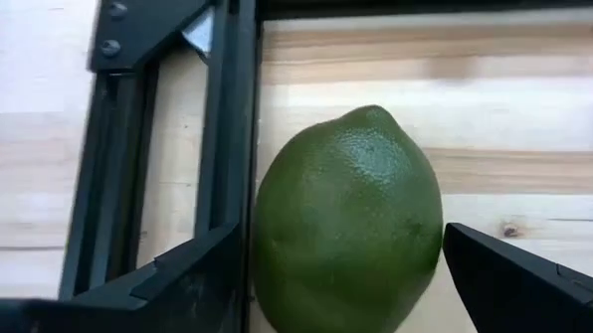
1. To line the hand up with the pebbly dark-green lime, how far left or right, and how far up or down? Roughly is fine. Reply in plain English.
For the TCP to aim directly at the pebbly dark-green lime, the required in-plane correction is 0 cm left and 1 cm up.
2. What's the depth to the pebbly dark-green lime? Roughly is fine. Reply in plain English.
Along the camera's viewing axis, the pebbly dark-green lime is 10 cm out.
